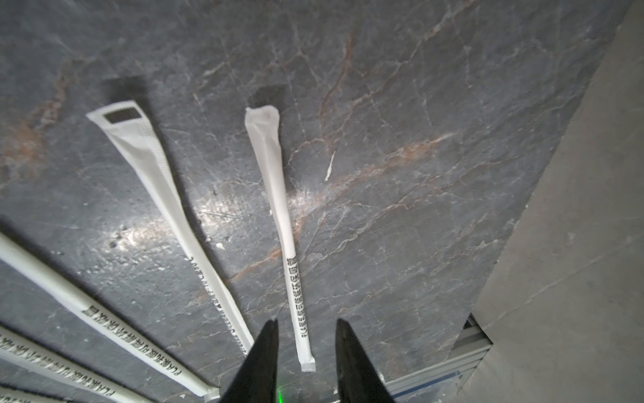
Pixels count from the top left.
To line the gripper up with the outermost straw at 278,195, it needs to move 1.7 cm left.
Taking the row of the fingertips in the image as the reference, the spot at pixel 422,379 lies below it.
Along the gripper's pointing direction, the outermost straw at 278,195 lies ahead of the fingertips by 4.0 cm.
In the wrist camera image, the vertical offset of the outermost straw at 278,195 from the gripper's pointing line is 4.0 cm up.
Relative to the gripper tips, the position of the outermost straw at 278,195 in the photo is higher.
